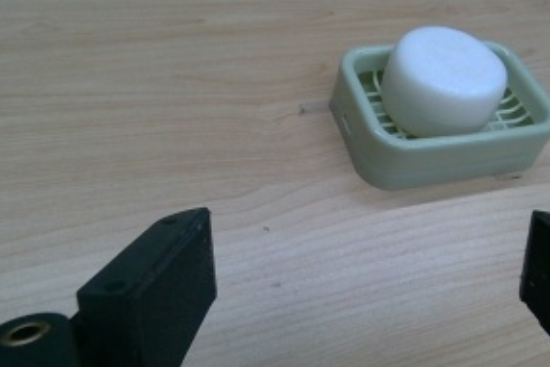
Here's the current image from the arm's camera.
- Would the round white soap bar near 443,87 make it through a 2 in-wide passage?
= No.
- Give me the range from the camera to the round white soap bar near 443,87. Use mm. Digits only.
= 211
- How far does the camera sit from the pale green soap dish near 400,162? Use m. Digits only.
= 0.218
